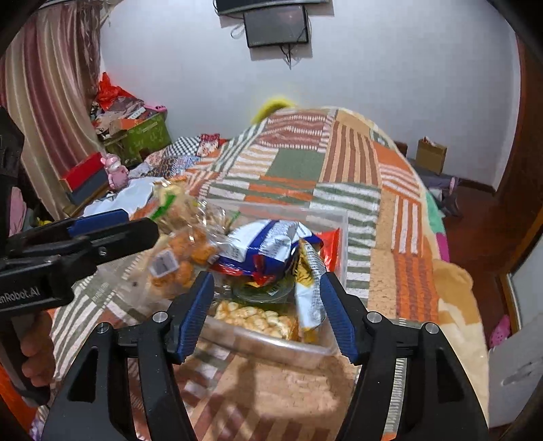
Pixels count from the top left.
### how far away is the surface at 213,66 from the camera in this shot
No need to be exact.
Somewhere near 1.18 meters.

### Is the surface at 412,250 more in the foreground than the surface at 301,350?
No

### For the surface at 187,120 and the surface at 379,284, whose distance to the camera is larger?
Probably the surface at 187,120.

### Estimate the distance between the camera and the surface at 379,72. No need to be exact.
Estimated at 0.95 meters.

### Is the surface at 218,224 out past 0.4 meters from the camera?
No

